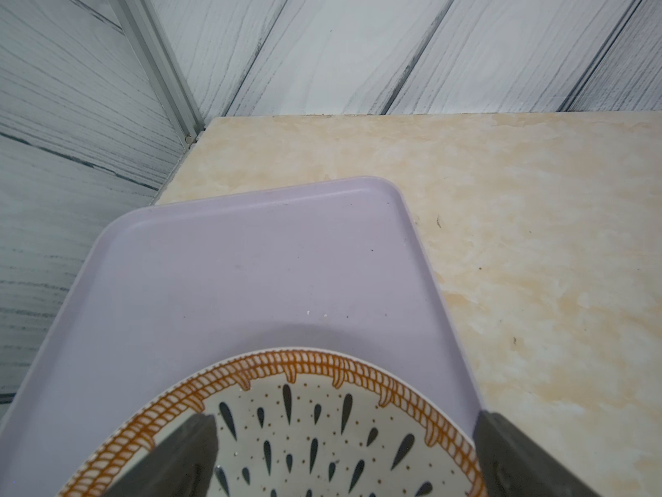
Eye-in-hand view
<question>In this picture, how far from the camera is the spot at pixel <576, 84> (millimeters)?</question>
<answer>About 325 mm.</answer>
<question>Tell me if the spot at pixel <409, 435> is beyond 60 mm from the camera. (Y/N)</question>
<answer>Y.</answer>
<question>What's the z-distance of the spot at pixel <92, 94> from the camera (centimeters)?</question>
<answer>I'd estimate 30.3 cm.</answer>
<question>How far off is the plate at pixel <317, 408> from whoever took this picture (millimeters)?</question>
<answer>That's 145 mm.</answer>
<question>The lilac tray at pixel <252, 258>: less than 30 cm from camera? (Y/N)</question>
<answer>Y.</answer>
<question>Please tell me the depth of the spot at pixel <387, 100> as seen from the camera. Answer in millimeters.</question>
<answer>Estimated at 359 mm.</answer>
